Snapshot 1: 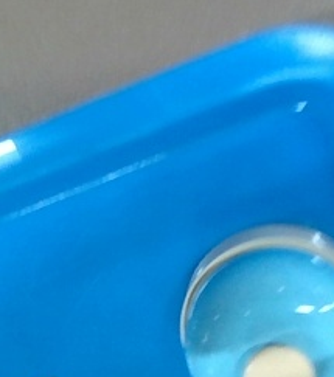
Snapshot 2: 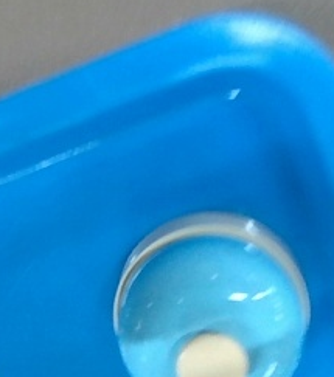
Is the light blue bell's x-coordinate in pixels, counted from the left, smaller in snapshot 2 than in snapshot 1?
yes
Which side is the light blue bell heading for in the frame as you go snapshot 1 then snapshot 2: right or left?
left
